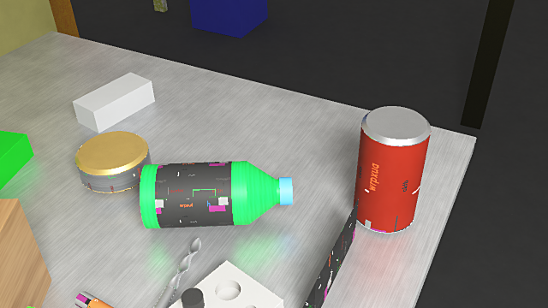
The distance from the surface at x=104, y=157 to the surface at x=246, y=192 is 192 mm.
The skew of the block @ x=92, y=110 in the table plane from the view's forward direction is 38 deg.
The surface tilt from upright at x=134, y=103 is 0 deg.
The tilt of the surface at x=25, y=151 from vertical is 0 deg.
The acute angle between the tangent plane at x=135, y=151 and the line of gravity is 90 deg.
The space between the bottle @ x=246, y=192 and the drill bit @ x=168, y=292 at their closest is 13 mm.
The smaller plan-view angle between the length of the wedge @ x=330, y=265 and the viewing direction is 26 deg.
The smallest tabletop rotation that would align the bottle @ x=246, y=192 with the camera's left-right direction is 2 deg.
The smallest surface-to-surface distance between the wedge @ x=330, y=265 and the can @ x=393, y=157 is 16 mm.
